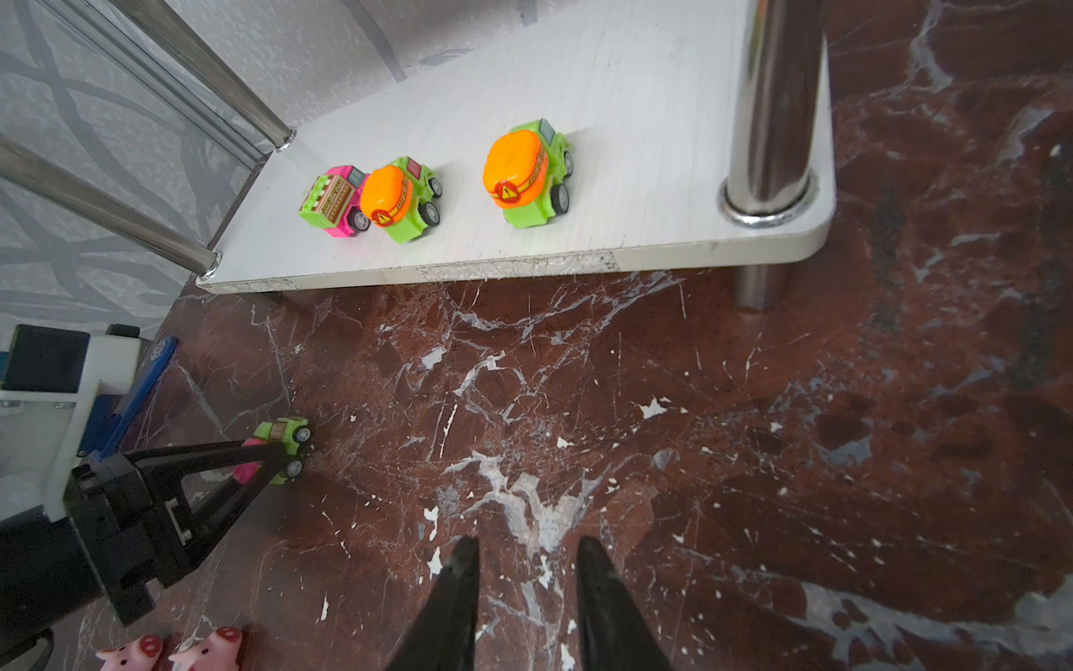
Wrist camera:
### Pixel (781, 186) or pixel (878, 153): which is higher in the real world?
Pixel (781, 186).

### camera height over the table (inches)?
7.6 inches.

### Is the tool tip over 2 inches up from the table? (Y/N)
Y.

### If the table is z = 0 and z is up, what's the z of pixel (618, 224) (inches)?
2.6 inches.

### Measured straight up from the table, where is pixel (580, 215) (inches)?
2.6 inches.

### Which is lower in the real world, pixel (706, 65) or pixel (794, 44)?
Pixel (706, 65).

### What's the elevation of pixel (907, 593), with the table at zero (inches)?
0.0 inches.

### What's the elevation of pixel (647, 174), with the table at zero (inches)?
2.6 inches.

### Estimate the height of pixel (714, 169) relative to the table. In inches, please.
2.6 inches.

